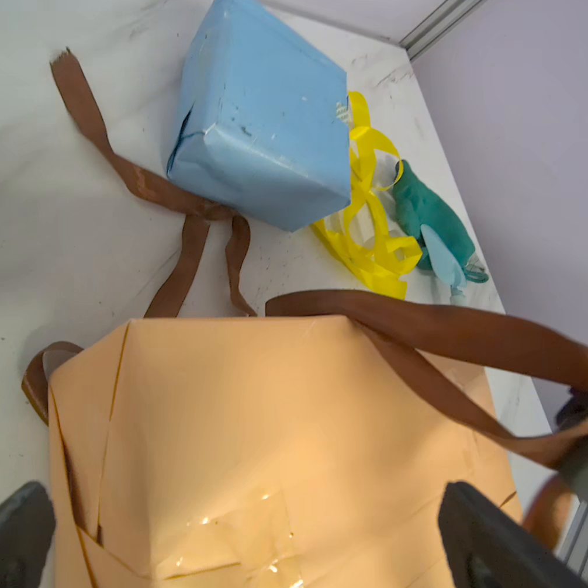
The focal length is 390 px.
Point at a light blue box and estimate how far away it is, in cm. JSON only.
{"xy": [259, 154], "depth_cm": 27.3}
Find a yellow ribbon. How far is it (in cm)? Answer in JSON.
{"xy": [376, 263], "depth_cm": 42.3}
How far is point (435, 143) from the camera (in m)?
0.625
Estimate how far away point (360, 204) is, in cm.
42.6
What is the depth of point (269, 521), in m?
0.137
